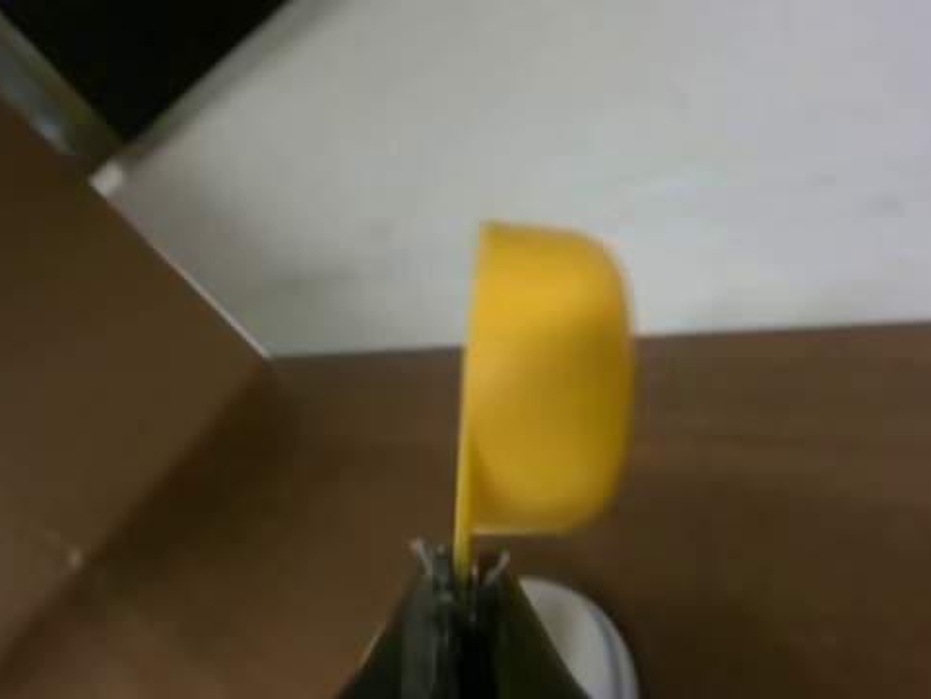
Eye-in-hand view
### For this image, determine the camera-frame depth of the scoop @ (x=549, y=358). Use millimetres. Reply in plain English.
The scoop @ (x=549, y=358) appears at a camera distance of 97 mm.

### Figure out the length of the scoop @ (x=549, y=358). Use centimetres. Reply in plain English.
Lengthwise, the scoop @ (x=549, y=358) comes in at around 5.1 cm.

